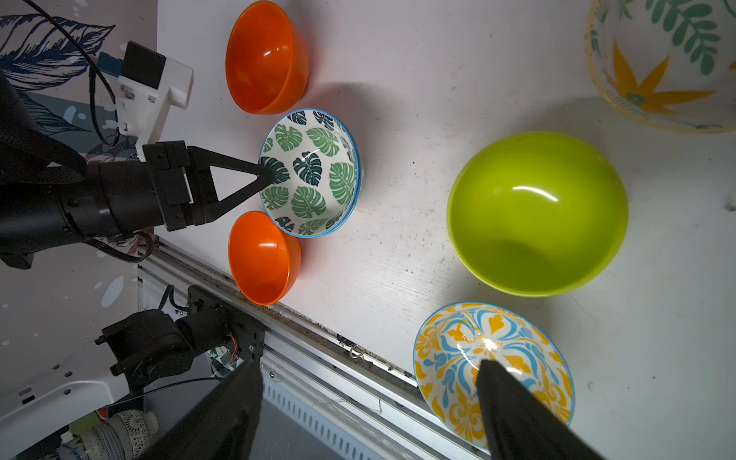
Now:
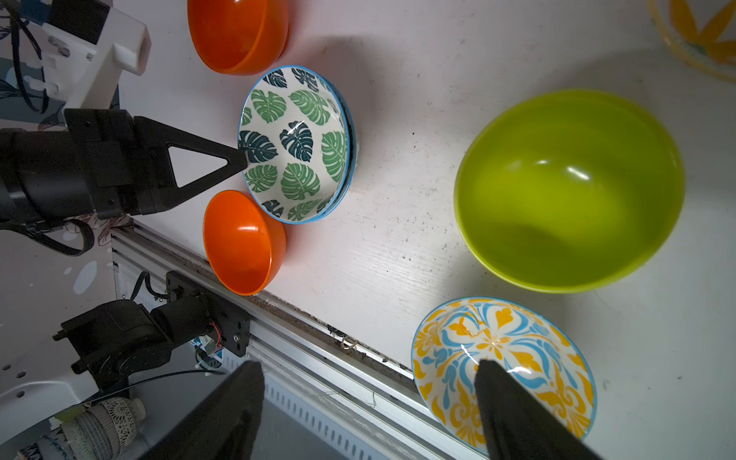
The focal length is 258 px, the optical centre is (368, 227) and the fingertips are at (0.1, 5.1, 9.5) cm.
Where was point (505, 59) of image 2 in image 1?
[489, 102]
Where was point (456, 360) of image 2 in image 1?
[455, 364]
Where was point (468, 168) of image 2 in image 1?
[459, 191]
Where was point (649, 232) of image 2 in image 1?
[605, 245]
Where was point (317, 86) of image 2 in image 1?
[333, 127]
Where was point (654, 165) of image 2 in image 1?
[604, 190]
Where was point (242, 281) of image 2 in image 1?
[262, 293]
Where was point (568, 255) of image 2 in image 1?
[545, 265]
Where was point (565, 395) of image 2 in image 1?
[550, 391]
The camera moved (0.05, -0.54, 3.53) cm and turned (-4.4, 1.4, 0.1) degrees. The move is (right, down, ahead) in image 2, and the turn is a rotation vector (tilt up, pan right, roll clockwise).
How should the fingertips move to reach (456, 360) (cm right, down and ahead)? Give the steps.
In image 1: (455, 364)
Lens distortion: small
With the camera's turn undone = (455, 364) rotated by (4.4, -1.4, -0.1) degrees = (445, 338)
Shift in y = 338 - 360 = -22 px
Pixels from centre = 338 - 227 = 111 px
Depth = (focal length * move down - pixels from centre * move ahead) / shift = (258 * (-0.54) - 111 * 3.53) / (-22) = (-139.32 - 391.83) / (-22) = -531.15 / (-22) = 24.1 cm
Right of the camera ≈ 8.3 cm
Down from the camera ≈ 11.5 cm
From the fingertips = (right, down, depth) - fingertips = (8.3, 11.5, 24.1) - (0.1, 5.1, 9.5) = (8.2, 6.4, 14.6) cm
If I closed now, would that point be between the fingertips? no
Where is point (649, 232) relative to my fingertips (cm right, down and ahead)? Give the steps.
In image 1: (605, 245)
Lens distortion: small
With the camera's turn undone = (605, 245) rotated by (4.4, -1.4, -0.1) degrees = (593, 225)
Shift in x = 593 - 649 = -56 px
Pixels from centre = 593 - 368 = 225 px
Depth = (focal length * move right - pixels from centre * move ahead) / shift = (258 * 0.05 - 225 * 3.53) / (-56) = (12.9 - 794.25) / (-56) = -781.35 / (-56) = 14.0 cm
Right of the camera = (x - centre x) * depth / focal length = (649 - 368) * 14.0 / 258 = 15.2 cm
Down from the camera = (y - centre y) * depth / focal length = (232 - 227) * 14.0 / 258 = 0.3 cm
From the fingertips = (right, down, depth) - fingertips = (15.2, 0.3, 14.0) - (0.1, 5.1, 9.5) = (15.1, -4.8, 4.5) cm
If I closed now, would that point be between the fingertips? no
